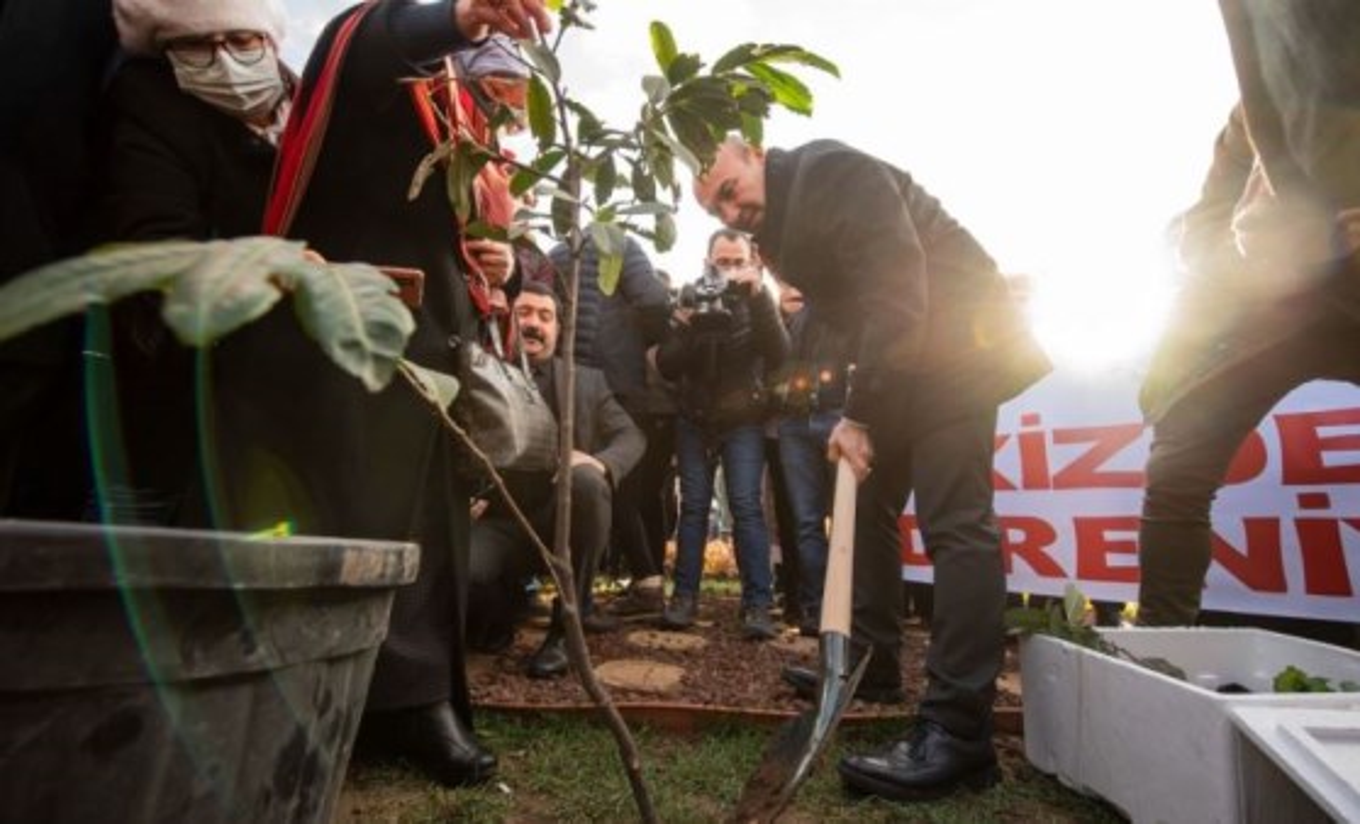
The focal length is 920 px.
[request] between the dark trousers located at <954, 559> and the white face mask located at <232, 84> which is further from camera
[reply] The dark trousers
[request] Along whichever side is longest, how long is the eyeglasses located at <213, 42>? (in feet)
[reply] 0.5 feet
[request] How wide is the man holding shovel located at <900, 425> from the gripper's point of view? (in feet)
[reply] 1.4 feet
[request] please estimate depth for the eyeglasses located at <213, 42>
(in feet)
[reply] 4.4 feet
[request] Give me a length estimate for the black dress shoe located at <922, 766>. (in feet)
[reply] 0.8 feet
[request] Work out which of the black dress shoe located at <922, 766> and the man holding shovel located at <900, 425> is closer to the camera.
[reply] The black dress shoe
